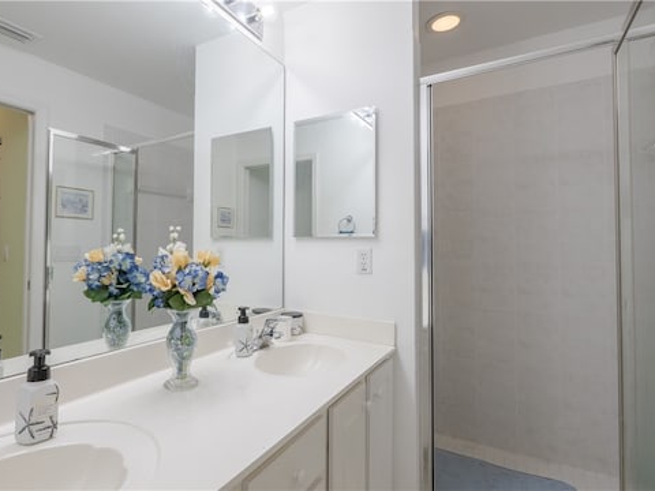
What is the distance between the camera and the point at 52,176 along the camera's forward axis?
2.74 ft

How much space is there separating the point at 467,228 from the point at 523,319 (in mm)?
574

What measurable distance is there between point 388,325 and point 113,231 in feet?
3.46

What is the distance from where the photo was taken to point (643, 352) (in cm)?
138

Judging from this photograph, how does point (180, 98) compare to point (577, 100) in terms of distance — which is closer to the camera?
point (180, 98)

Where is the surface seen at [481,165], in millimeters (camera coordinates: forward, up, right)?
(2177, 461, 868)

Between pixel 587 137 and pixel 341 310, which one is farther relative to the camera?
pixel 587 137

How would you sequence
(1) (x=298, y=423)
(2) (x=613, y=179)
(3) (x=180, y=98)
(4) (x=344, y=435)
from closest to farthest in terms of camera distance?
(1) (x=298, y=423) < (4) (x=344, y=435) < (3) (x=180, y=98) < (2) (x=613, y=179)

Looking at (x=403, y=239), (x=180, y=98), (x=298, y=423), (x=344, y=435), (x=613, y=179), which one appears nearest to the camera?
(x=298, y=423)

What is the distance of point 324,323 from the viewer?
1579 millimetres

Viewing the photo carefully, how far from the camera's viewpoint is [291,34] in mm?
1703

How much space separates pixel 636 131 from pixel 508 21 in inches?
36.5

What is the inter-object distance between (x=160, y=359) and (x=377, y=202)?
39.6 inches

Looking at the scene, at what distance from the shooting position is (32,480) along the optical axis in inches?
23.1

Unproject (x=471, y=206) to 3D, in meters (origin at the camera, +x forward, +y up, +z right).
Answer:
(2.20, 0.23, 0.82)

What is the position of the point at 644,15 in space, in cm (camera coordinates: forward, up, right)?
(131, 76, 103)

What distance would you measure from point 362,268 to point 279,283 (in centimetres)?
41

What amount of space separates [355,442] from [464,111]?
193 cm

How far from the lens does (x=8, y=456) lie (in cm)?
58

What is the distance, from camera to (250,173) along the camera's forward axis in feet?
5.34

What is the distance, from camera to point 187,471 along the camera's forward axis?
58 centimetres

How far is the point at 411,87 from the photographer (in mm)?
1464

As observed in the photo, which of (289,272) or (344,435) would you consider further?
(289,272)
